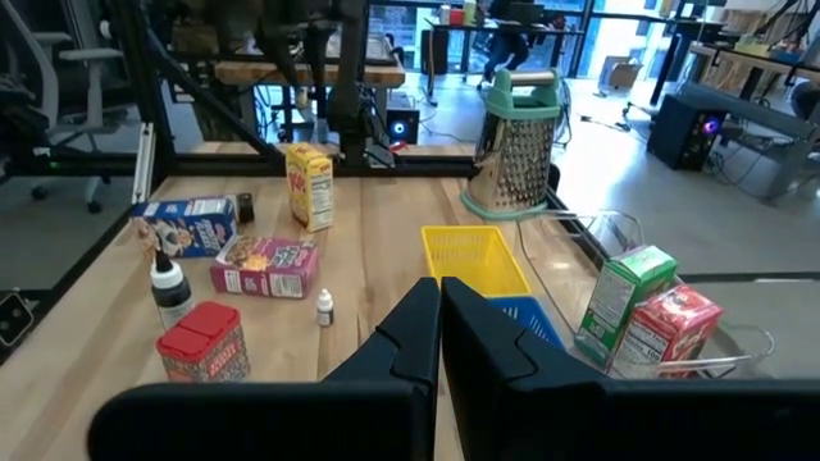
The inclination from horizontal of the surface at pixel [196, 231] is 86°.
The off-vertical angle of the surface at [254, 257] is 88°.
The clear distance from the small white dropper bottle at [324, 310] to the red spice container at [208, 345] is 9.1 cm.
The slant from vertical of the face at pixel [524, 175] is 3°.
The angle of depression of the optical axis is 32°.
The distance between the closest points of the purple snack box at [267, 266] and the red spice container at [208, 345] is 11.0 cm.
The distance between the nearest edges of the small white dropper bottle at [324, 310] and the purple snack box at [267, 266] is 4.3 cm.
